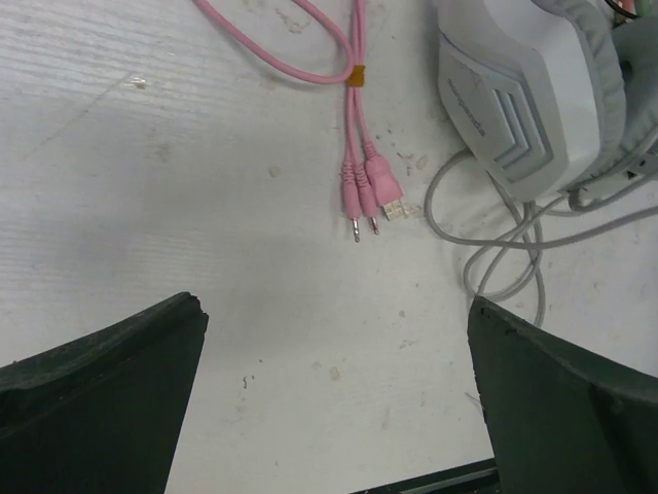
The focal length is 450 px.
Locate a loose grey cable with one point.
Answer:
(505, 242)

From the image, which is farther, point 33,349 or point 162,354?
point 33,349

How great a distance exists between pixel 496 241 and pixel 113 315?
26.4cm

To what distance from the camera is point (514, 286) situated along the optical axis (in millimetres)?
361

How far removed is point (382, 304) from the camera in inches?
12.09

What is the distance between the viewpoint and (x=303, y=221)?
0.265m

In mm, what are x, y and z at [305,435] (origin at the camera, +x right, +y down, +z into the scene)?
(-16, 132, 310)

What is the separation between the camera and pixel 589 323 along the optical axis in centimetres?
42.4

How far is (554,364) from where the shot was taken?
8.4 cm

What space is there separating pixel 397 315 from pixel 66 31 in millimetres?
246

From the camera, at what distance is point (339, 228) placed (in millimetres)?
277

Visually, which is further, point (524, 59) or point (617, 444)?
point (524, 59)

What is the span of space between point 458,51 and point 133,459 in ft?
0.747

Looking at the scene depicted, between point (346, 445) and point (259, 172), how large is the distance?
21.2 centimetres

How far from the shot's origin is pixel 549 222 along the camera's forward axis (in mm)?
359

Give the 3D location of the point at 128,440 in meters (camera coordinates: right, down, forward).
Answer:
(-0.046, 0.044, 0.102)

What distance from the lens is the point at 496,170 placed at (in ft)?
0.834

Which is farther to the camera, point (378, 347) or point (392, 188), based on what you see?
point (378, 347)
